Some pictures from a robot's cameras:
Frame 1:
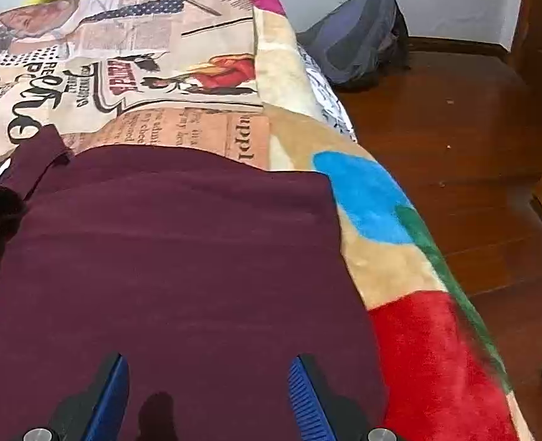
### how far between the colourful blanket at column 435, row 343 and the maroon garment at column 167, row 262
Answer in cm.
15

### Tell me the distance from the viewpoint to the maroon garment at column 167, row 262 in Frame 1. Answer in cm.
20

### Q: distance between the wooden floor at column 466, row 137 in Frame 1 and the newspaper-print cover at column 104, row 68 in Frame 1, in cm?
117

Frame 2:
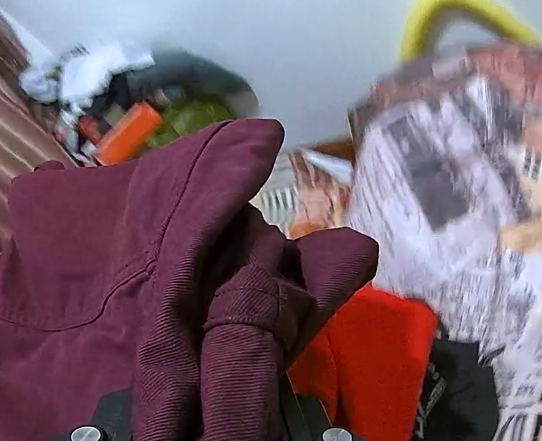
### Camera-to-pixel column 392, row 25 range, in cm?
110

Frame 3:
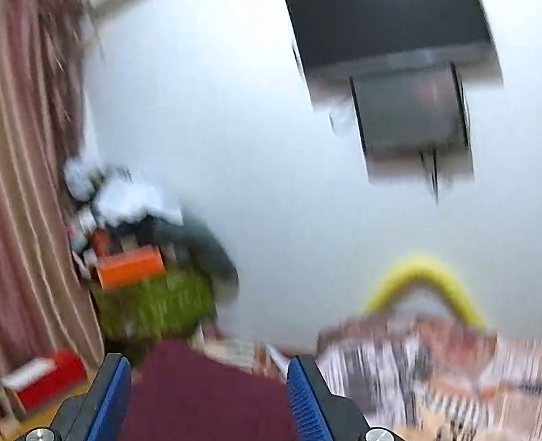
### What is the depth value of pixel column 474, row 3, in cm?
105

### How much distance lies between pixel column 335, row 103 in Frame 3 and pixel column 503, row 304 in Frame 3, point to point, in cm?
101

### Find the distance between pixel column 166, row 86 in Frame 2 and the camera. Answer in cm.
134

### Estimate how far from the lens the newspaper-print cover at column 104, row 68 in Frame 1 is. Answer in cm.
52

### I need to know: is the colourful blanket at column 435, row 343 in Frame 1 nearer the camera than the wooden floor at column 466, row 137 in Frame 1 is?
yep

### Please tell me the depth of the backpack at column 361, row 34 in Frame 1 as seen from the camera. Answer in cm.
125

